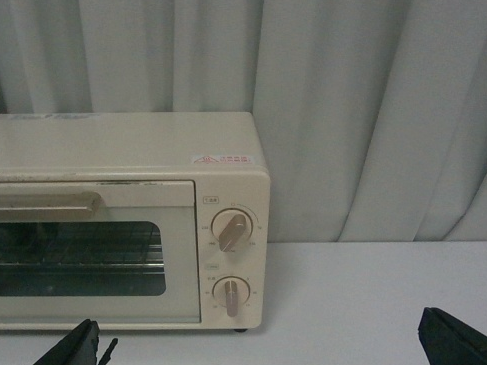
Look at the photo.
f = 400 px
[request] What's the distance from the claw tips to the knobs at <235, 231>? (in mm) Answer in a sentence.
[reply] The gap from the gripper tips to the knobs at <235, 231> is around 248 millimetres.
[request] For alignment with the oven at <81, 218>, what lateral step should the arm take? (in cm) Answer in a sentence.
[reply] In the left-right direction, the oven at <81, 218> is displaced from the claw by 11.2 centimetres left.
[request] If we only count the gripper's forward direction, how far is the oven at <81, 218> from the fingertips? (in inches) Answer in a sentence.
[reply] Only counting the approach direction, the oven at <81, 218> is forward of the fingertip plane by 8.0 inches.
